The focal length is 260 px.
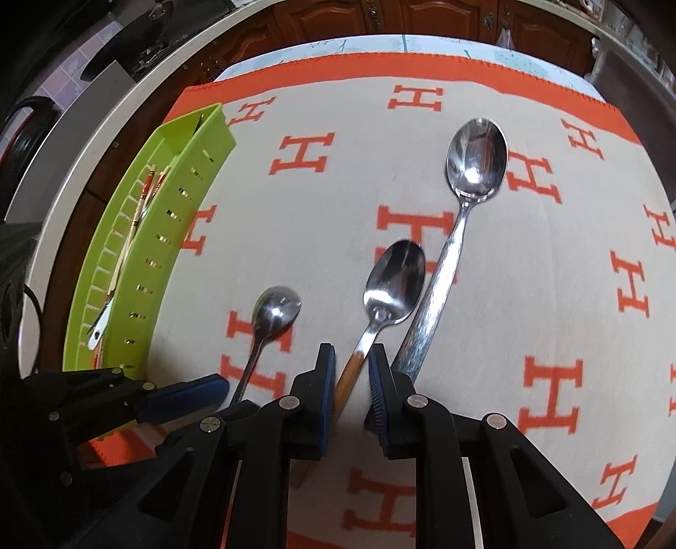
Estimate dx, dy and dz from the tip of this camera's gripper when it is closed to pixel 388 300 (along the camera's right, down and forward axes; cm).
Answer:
(1.9, -3.1, 0.0)

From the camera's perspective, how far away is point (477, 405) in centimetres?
11.2

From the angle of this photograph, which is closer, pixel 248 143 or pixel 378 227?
pixel 378 227

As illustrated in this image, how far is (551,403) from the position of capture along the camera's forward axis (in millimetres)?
101

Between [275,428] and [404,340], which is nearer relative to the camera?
[275,428]

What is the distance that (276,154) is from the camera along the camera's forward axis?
0.616 ft

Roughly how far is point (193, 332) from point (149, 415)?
7.5 centimetres

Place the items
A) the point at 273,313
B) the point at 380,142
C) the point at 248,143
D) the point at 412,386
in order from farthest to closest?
the point at 248,143, the point at 380,142, the point at 273,313, the point at 412,386

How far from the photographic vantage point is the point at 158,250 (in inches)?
6.21

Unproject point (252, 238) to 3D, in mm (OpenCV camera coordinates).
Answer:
(-67, -35, 166)

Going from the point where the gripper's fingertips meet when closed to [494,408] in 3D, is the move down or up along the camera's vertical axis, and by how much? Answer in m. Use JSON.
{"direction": "down", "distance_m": 0.025}

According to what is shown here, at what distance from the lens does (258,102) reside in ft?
0.742

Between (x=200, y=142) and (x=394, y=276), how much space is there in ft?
0.622

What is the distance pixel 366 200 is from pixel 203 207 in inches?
5.52

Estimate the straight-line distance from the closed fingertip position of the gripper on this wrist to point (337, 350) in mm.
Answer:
10

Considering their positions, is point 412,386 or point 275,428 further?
point 412,386

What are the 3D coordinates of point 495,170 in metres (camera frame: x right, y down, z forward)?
(0.090, -0.074, 0.130)

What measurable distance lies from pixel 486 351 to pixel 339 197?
12.8 centimetres

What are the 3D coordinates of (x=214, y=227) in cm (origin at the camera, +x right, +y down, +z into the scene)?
(-10.5, -4.8, 17.8)

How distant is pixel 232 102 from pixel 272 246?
24.9 cm

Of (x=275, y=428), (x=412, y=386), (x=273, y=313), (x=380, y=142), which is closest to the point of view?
(x=275, y=428)

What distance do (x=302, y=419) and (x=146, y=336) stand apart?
16.9 cm

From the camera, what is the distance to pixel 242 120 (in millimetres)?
220

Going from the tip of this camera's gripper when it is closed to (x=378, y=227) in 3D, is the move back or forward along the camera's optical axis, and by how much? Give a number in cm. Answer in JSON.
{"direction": "forward", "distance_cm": 2.1}

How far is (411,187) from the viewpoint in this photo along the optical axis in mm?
154

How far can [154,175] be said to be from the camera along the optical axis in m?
0.212

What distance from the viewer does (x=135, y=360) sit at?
14.6cm
